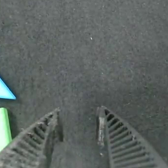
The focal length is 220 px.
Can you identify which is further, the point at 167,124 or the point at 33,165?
the point at 167,124

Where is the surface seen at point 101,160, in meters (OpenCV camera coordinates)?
(0.012, 0.055, 0.159)

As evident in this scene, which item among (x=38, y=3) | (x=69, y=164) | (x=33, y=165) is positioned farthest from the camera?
(x=38, y=3)

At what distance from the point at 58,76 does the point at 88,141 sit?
0.05 m

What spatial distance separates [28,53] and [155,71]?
9.9cm

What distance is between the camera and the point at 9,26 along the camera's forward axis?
17.3cm

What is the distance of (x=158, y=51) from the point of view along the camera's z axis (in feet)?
0.58

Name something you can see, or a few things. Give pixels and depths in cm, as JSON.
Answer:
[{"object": "worktop", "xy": [147, 32], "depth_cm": 17.9}]

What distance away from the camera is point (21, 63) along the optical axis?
0.17 metres

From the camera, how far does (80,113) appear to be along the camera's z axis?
0.538ft

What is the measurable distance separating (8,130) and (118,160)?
0.303 feet

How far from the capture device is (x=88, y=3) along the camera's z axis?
181mm

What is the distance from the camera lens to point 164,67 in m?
0.17

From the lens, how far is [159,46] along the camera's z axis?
0.582 feet

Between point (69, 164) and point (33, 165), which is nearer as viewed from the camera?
point (33, 165)

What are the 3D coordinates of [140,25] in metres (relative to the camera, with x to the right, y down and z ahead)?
(0.045, -0.047, 0.180)

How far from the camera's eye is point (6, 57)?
0.17 m

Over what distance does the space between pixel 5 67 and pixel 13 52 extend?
13mm
